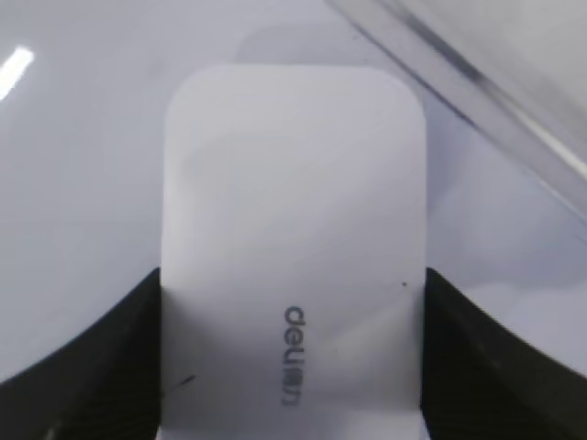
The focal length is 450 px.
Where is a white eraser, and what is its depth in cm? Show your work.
Location: (294, 211)
Endpoints: (162, 252), (424, 252)
Apparent size = 424 − 162 = 262 px
True size ≈ 6.1 cm
Distance = focal length × true size ÷ apparent size = 450 × 6.1 ÷ 262 = 10.5 cm
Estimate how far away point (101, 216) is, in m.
0.13
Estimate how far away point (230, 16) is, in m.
0.13
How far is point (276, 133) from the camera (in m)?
0.11
